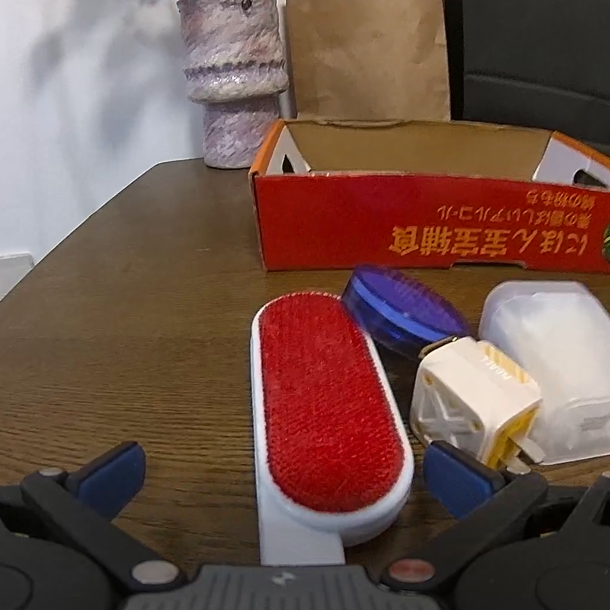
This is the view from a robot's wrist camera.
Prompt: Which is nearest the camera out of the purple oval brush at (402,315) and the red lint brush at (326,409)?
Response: The red lint brush

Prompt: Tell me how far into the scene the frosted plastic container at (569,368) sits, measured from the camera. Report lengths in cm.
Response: 15.5 cm

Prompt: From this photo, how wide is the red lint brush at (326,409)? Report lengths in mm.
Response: 55 mm

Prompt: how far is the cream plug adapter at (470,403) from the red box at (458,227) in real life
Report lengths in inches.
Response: 6.8 in

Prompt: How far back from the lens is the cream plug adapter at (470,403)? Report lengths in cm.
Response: 14.2 cm

